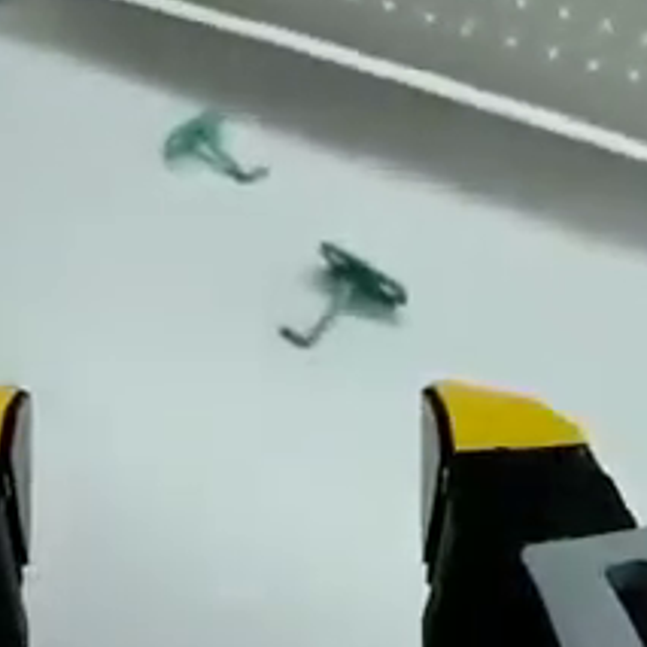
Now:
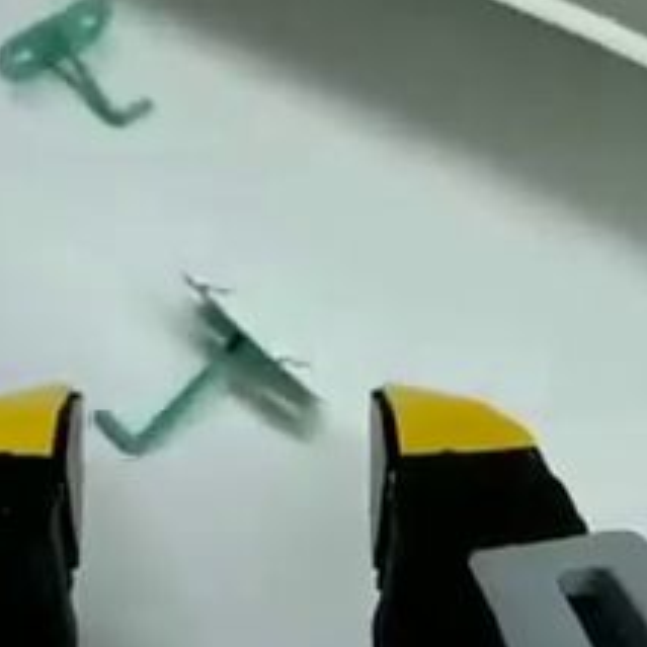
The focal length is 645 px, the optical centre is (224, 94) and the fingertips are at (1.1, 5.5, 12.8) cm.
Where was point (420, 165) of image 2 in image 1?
[444, 199]
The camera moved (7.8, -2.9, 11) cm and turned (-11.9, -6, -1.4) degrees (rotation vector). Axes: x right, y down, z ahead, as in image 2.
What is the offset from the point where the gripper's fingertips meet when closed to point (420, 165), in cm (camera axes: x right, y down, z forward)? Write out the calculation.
Same point in image 1: (444, 199)
Lens distortion: too large to triangulate
Estimated depth ~ 18.3 cm
Right of the camera ~ 5.8 cm
Down from the camera ~ 2.1 cm
From the fingertips = (right, down, depth) - fingertips = (5.8, 2.1, 18.3) - (1.1, 5.5, 12.8) = (4.7, -3.4, 5.5) cm
Between the fingers? no
